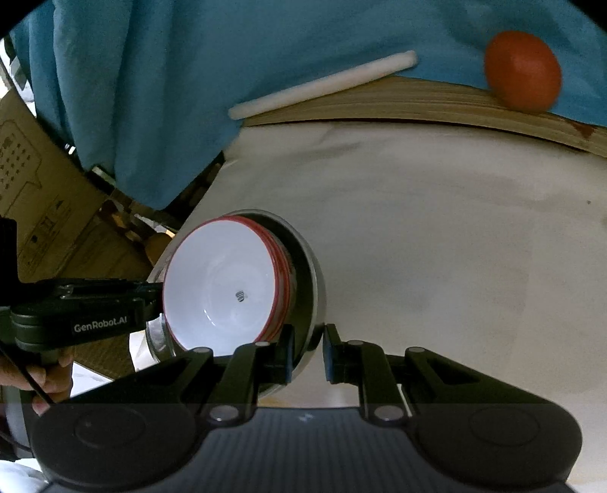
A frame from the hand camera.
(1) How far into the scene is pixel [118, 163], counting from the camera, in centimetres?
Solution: 22.7 cm
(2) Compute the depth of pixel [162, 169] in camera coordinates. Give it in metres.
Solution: 0.291 m
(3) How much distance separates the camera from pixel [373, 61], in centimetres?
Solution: 21.6 cm
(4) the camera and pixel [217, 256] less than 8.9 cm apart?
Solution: Nope
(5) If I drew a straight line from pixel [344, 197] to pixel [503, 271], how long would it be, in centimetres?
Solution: 16.5 cm
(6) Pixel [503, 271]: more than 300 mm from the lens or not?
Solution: Nope
